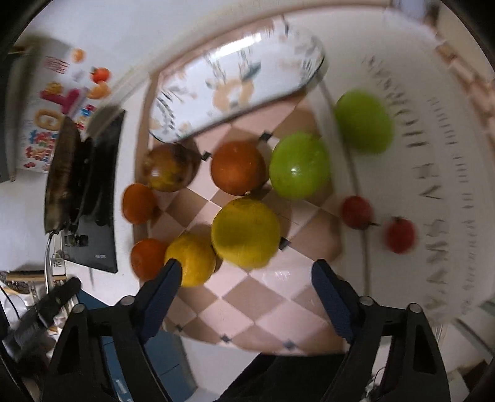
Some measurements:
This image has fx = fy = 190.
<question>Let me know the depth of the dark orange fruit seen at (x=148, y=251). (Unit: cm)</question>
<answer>20.1 cm</answer>
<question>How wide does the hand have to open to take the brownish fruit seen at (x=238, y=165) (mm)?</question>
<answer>48 mm</answer>
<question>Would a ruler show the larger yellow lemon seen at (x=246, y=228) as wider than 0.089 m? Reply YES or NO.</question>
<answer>NO</answer>
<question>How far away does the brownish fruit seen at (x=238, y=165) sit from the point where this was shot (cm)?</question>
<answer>15.2 cm</answer>
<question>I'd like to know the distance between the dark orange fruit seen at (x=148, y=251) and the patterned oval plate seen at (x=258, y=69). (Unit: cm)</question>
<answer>26.5 cm</answer>
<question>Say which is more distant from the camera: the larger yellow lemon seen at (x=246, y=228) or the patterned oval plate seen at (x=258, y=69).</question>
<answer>the patterned oval plate</answer>
